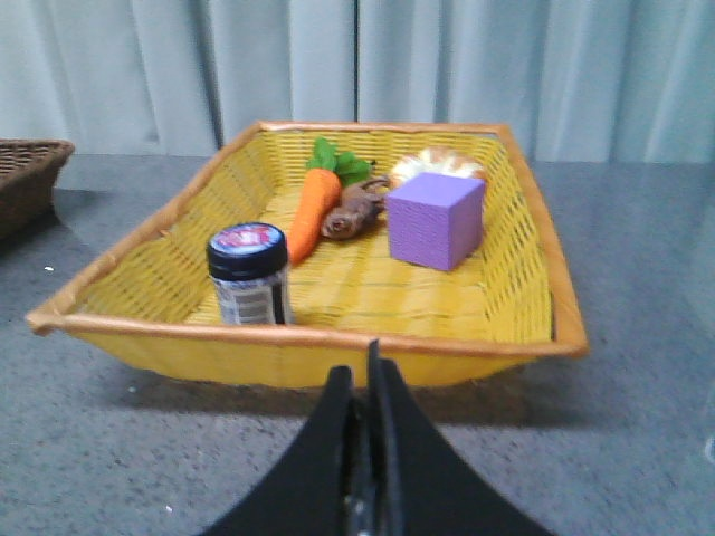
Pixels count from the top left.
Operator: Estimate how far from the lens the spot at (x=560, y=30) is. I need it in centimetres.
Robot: 66.7 centimetres
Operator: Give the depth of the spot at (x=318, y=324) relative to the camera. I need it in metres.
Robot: 0.384 metres
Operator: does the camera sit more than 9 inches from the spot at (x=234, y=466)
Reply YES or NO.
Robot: YES
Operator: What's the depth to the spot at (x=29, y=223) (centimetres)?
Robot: 57.7 centimetres
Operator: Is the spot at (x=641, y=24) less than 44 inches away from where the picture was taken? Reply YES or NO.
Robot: YES
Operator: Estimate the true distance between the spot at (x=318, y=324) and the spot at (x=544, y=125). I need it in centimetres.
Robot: 48.7 centimetres
